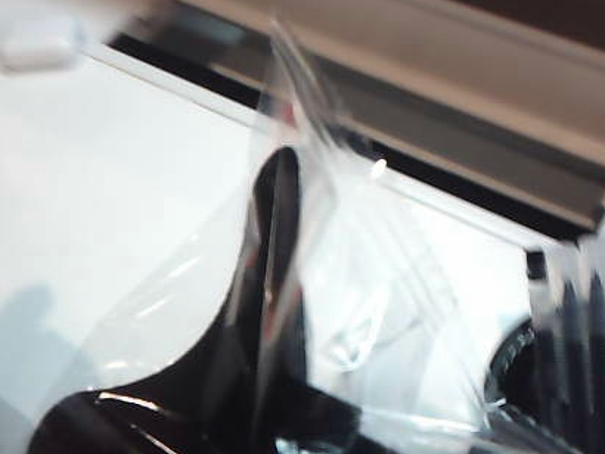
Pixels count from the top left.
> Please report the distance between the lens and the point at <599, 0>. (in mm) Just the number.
403
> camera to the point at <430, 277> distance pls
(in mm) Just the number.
374
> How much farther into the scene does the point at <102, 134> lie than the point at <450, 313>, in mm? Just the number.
107
